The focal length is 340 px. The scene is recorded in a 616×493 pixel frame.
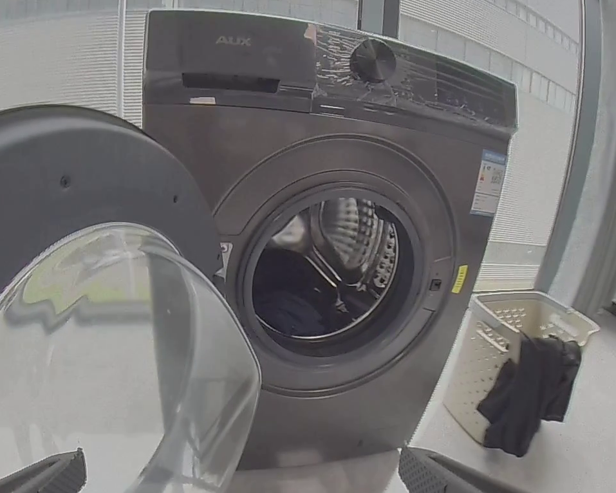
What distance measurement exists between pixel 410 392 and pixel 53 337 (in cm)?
68.6

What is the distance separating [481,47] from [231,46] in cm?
145.2

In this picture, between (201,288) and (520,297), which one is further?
(520,297)

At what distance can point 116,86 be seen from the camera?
3.048 feet

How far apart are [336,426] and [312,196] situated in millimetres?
477

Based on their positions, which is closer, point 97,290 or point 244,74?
point 97,290

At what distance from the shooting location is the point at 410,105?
18.26 inches

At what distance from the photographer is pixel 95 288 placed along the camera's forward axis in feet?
0.67

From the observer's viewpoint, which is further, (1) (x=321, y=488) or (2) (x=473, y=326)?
(2) (x=473, y=326)

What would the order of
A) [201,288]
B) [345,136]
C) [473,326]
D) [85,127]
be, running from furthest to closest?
[473,326]
[345,136]
[201,288]
[85,127]

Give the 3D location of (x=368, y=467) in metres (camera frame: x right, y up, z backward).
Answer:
(0.165, -0.517, -0.701)

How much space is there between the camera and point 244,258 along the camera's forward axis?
0.47m

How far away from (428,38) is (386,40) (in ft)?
3.45

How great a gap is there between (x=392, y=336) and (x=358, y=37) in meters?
0.49

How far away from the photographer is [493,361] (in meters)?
0.78

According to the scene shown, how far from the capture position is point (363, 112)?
45.1 cm

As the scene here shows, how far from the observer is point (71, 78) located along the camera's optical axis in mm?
866

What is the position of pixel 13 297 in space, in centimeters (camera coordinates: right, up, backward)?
(-16.2, -2.5, -13.8)

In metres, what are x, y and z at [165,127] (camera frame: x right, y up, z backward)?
(-0.171, 0.153, -0.382)

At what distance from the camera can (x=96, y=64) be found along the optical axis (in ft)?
2.90

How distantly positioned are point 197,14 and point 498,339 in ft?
2.92

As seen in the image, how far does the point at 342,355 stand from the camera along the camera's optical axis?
1.938 ft

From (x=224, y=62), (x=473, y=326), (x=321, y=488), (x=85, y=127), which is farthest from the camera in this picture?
(x=473, y=326)
